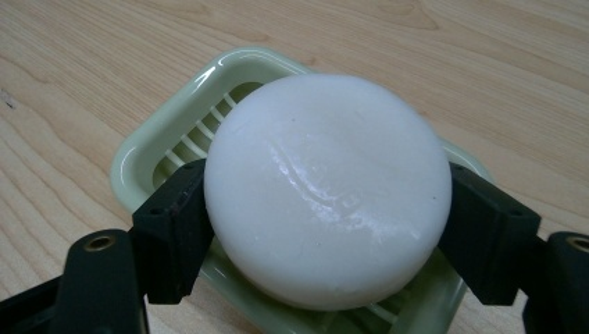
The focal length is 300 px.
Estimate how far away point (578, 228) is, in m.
0.123
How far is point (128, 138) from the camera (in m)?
0.111
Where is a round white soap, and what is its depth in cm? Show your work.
Location: (328, 184)
Opposite edges: (239, 103), (412, 276)
Size in pixels = √((412 - 239)² + (276 - 103)²) = 245 px
Real size ≈ 5.9 cm
Distance from the camera = focal length × real size / size in pixels = 300 × 5.9 / 245 = 7.2 cm
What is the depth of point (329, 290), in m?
0.062
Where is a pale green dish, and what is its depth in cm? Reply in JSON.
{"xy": [168, 142], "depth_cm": 11.9}
